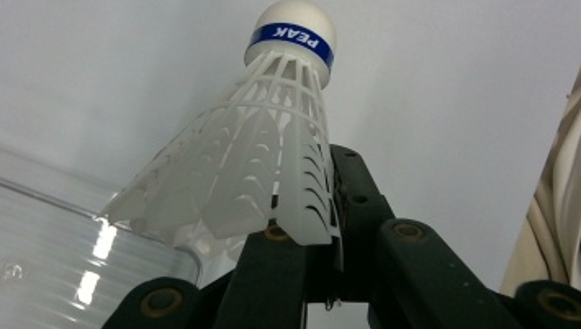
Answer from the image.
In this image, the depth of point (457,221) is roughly 25 cm.
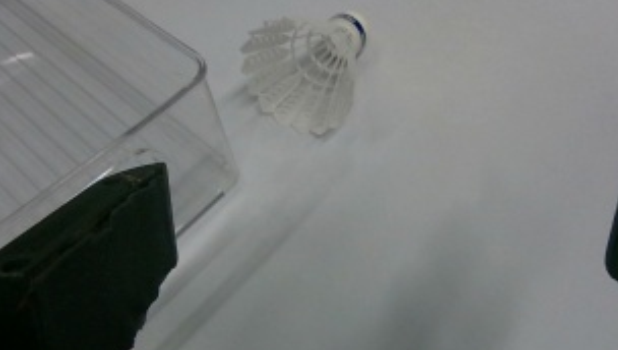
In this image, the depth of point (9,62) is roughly 28 cm.
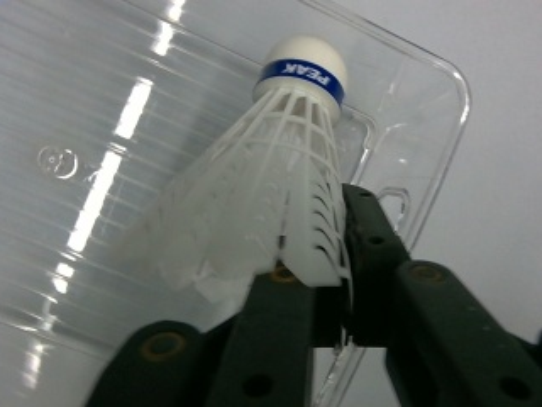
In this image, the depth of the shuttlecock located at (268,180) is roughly 9 cm.
